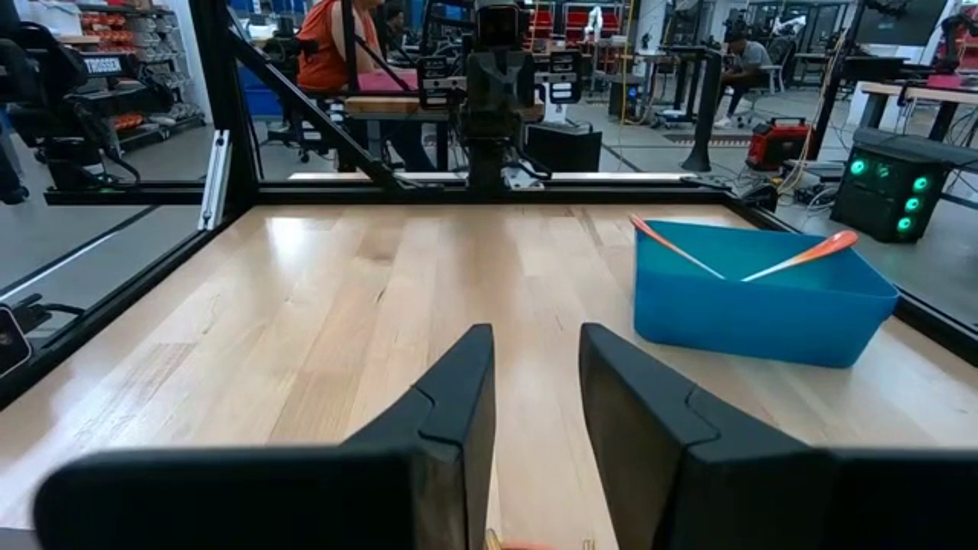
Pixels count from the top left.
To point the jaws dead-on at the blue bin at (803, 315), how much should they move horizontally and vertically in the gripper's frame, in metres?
0.225 metres to the right, then 0.103 metres down
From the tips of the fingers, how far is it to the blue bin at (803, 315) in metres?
0.346 metres
